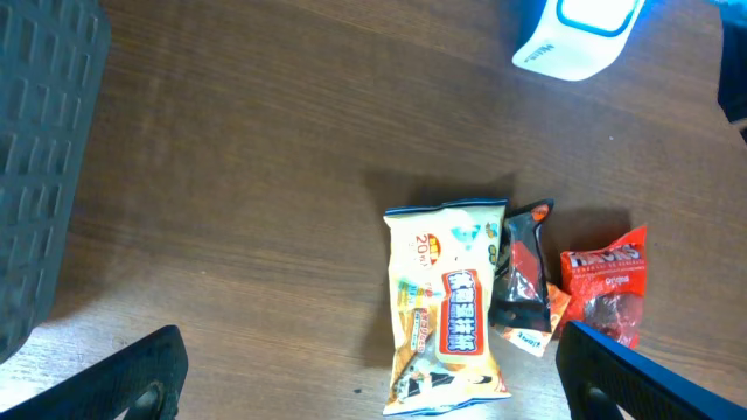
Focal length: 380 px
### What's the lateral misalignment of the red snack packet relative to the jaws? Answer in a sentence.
Lining my fingers up with the red snack packet takes a sideways move of 245 mm to the right.

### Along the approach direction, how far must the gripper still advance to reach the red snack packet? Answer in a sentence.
Along the tool axis, the red snack packet sits beyond the tool tip by 260 mm.

